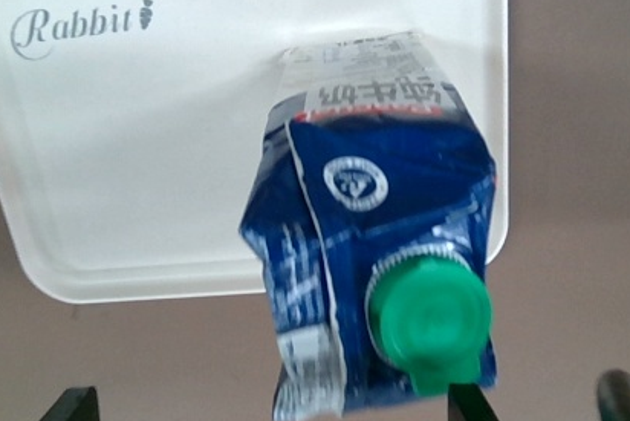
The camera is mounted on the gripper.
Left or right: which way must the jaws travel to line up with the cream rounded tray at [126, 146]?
I'm going with left.
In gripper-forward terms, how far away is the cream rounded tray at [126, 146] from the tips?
19 centimeters in the pointing direction.
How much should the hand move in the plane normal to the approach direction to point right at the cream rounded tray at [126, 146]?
Go 10 centimeters left and 6 centimeters up.
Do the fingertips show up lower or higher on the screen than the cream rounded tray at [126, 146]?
The fingertips are lower in the image.
